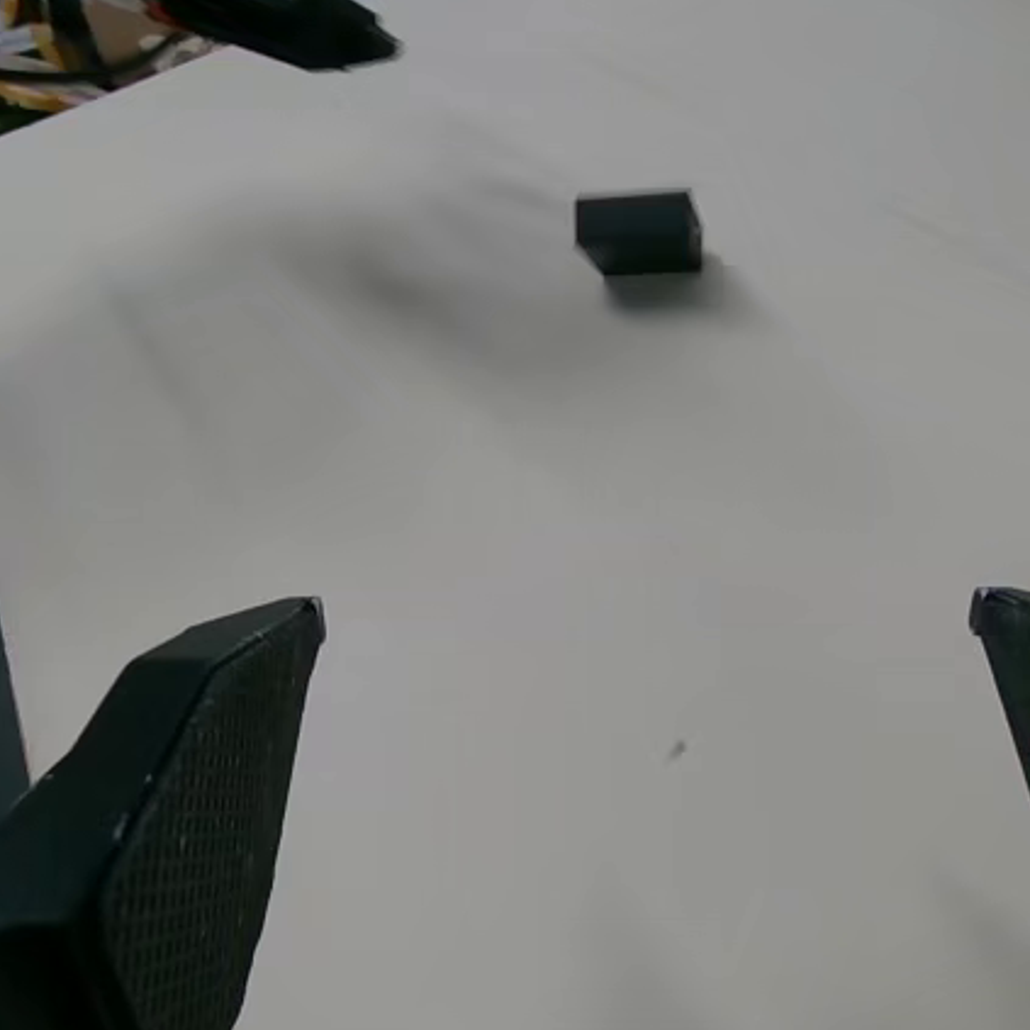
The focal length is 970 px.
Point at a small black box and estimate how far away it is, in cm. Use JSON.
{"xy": [627, 232], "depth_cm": 36.6}
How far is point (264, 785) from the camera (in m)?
0.083
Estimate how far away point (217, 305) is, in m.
0.430
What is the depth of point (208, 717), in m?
0.071
